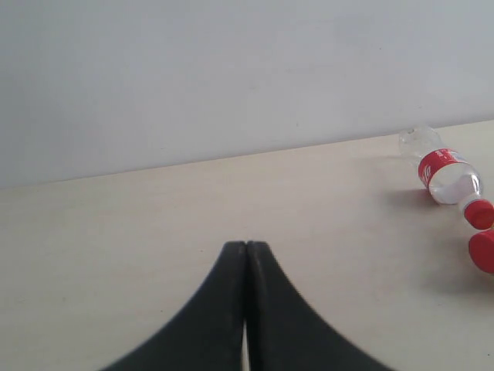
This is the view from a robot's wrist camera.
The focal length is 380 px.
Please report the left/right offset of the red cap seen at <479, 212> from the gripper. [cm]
Best guess: 24.2 cm to the right.
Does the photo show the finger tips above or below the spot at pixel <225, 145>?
In the photo, the finger tips are below the spot at pixel <225, 145>.
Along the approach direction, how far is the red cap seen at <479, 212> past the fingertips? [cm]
25.7 cm along the approach axis.
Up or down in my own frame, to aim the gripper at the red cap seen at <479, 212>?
It's down in the gripper's frame.
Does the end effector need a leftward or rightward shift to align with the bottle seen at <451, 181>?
Right.
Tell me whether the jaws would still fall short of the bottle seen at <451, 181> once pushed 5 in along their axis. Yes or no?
Yes.
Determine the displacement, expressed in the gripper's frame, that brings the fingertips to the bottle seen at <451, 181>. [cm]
Move 25.6 cm to the right, 11.1 cm down and 34.2 cm forward.
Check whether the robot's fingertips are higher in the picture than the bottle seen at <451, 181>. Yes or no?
No.
